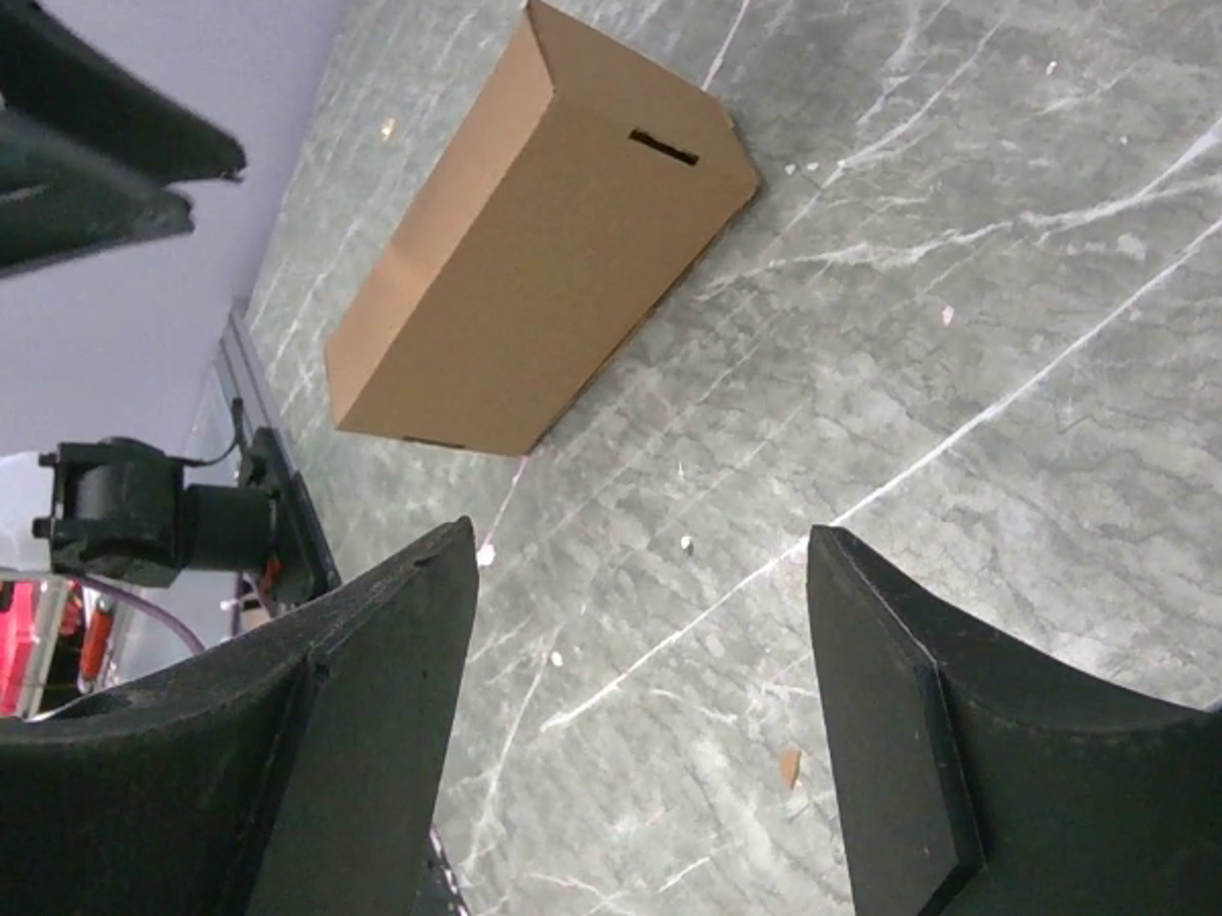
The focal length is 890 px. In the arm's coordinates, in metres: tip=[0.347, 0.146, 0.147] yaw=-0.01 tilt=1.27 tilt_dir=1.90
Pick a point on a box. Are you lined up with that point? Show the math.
Box: at (592, 182)
Where the gripper would land if lowered straight down: (1028, 589)
Offset right in the picture ≈ -0.105 m
Offset up in the picture ≈ 0.139 m
Picture right, in the arm's axes = (cos(yaw), sin(yaw)) = (cos(-0.01), sin(-0.01)) = (1.000, -0.010)
Picture up, in the arm's axes = (-sin(yaw), cos(yaw)) = (0.010, 1.000)
Move = offset right × picture right + offset up × picture up = -0.105 × (1.000, -0.010) + 0.139 × (0.010, 1.000) = (-0.104, 0.140) m
New position = tip + move = (0.347, 0.146) + (-0.104, 0.140) = (0.243, 0.286) m
Distance to move = √((-0.104)² + 0.140²) = 0.174 m
Lined up (within 0.02 m)? 0.174 ≥ 0.02, so no
